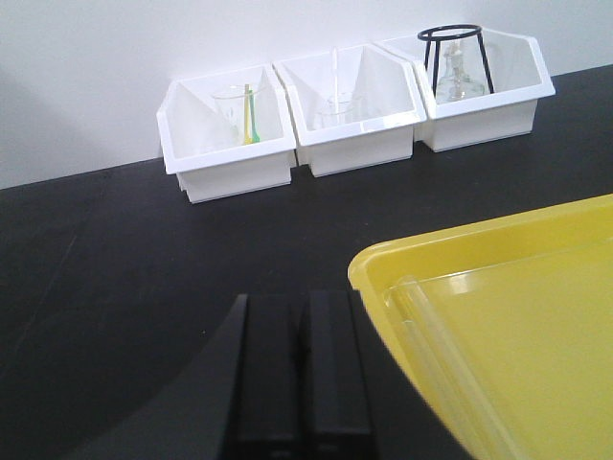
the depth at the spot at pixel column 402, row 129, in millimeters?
568 millimeters

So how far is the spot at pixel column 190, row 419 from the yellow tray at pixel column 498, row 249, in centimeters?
35.8 centimeters

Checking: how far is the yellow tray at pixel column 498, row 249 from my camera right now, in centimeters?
38.0 centimeters

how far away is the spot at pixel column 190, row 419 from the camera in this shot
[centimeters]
6.8 centimeters

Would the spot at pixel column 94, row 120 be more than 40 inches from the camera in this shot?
nope

